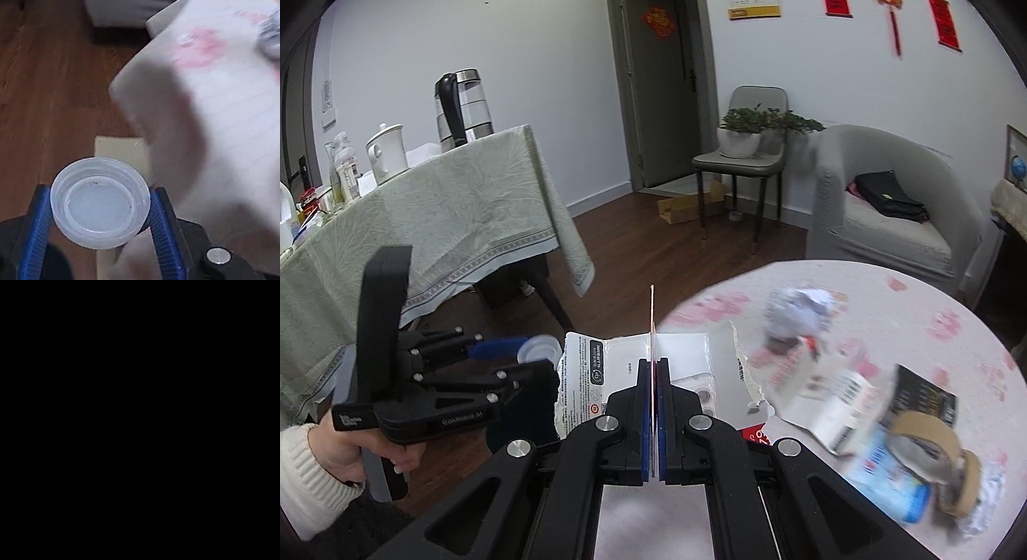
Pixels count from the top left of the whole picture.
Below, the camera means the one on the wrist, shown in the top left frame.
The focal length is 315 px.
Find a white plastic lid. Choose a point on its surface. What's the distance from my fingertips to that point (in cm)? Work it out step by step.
Where the fingertips would meet: at (99, 196), depth ≈ 13.1 cm
White plastic lid: at (101, 203), depth ≈ 12.5 cm
Forward = object depth − fingertip depth = 12.5 − 13.1 = -0.6 cm
Right of the fingertips ≈ 0.1 cm
Down from the fingertips ≈ 0.1 cm
Total distance = √(forward² + right² + down²) = √((-0.6)² + 0.1² + 0.1²) = 0.6 cm
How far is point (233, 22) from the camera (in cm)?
28.6
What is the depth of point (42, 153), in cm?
80.2
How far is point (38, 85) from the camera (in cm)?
100.0
